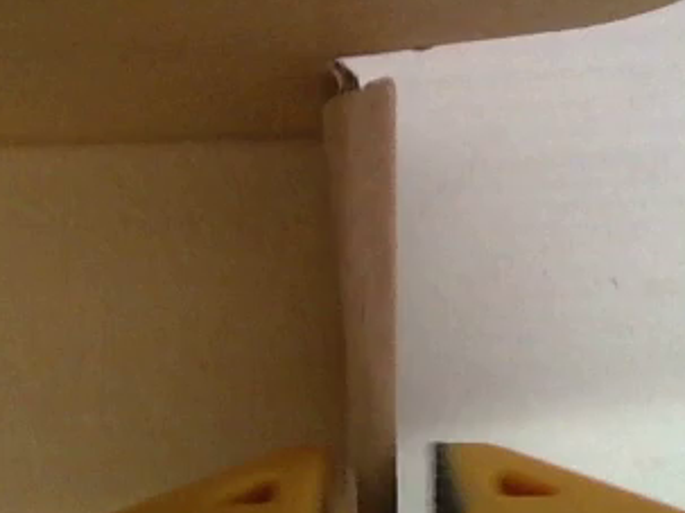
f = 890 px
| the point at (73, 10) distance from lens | 78mm |
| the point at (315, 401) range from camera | 130mm |
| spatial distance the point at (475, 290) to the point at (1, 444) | 71mm |
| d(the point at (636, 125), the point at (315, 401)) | 64mm |
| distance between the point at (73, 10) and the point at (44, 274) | 58mm |
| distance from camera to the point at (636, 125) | 132mm |
